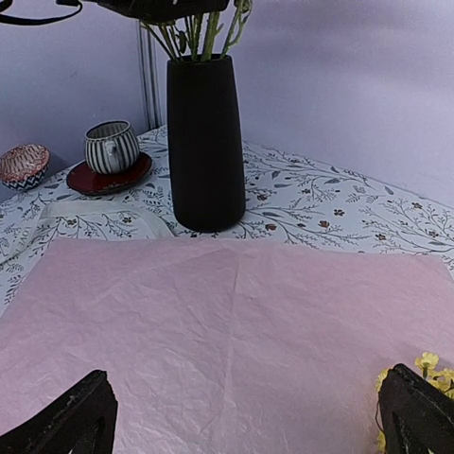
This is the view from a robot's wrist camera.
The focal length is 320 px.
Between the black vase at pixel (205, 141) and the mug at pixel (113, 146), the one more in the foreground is the black vase.
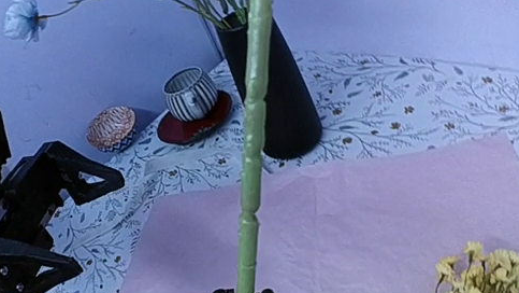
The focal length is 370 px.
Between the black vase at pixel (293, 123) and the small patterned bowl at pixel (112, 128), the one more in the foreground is the black vase.
